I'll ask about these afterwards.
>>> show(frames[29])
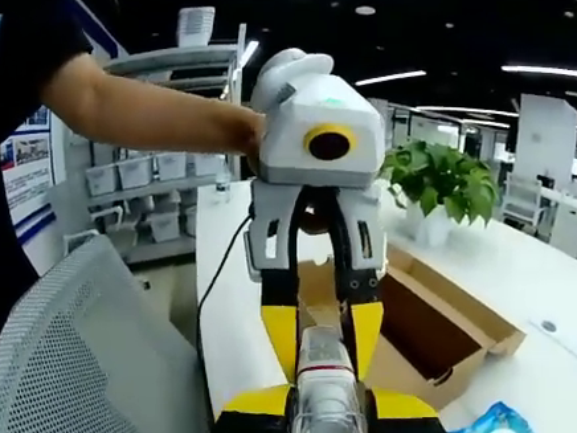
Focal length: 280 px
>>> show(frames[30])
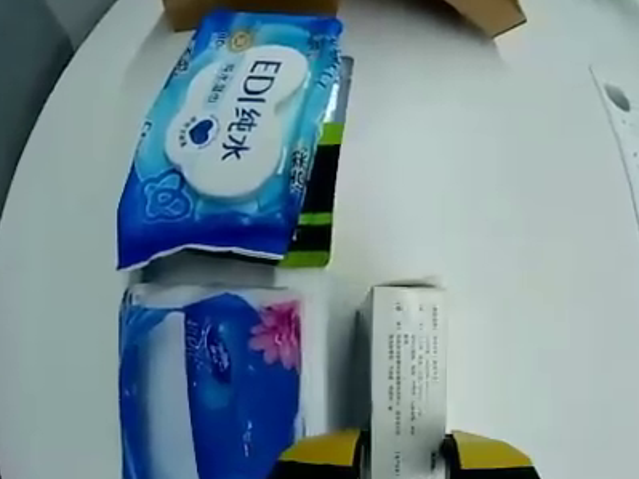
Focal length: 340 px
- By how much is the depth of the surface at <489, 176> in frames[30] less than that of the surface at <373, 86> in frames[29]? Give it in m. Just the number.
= 5.52
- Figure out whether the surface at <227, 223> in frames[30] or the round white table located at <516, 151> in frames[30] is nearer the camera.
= surface at <227, 223> in frames[30]
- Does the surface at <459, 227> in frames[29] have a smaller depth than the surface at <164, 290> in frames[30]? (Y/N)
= N
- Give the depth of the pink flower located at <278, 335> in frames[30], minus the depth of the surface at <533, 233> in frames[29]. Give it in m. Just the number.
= -2.16
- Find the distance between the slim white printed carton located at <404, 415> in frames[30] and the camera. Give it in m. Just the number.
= 0.10
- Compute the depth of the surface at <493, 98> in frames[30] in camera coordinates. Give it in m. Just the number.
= 0.23
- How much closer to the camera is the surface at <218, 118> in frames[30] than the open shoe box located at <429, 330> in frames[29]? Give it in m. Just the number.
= 0.14
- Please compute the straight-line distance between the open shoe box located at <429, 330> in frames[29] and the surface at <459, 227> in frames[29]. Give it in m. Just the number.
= 0.75
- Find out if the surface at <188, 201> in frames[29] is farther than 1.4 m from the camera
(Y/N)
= Y
